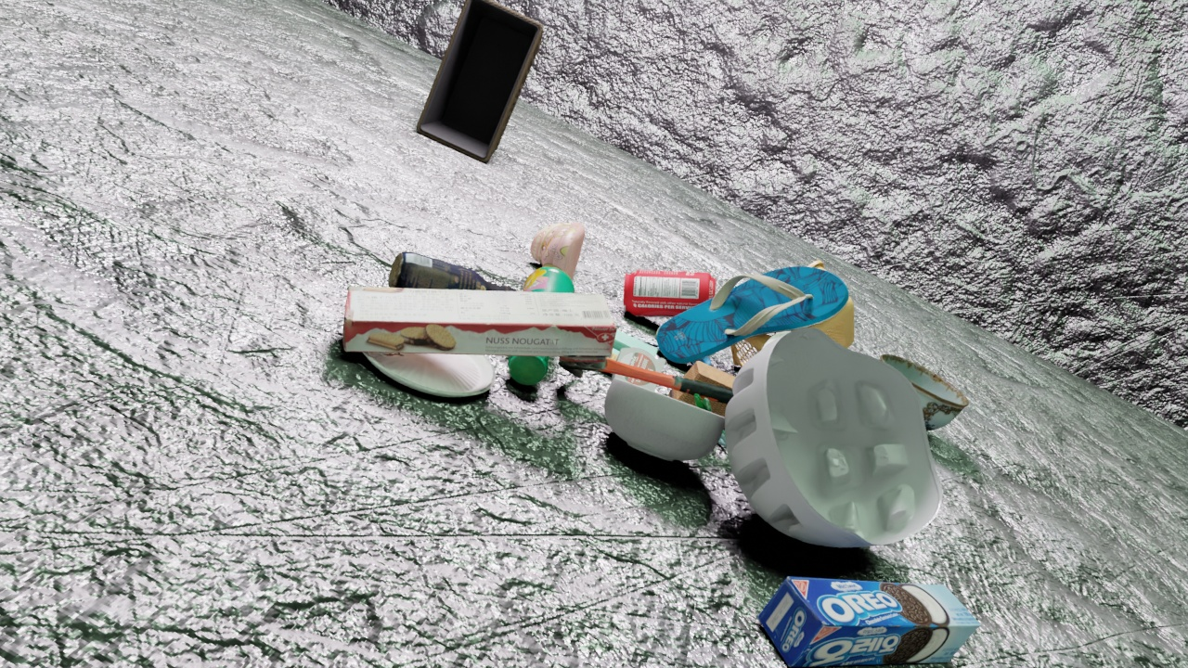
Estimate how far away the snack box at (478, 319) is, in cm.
88.5
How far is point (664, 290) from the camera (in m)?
1.322
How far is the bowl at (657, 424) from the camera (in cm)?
93.0
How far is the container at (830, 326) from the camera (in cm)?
134.4
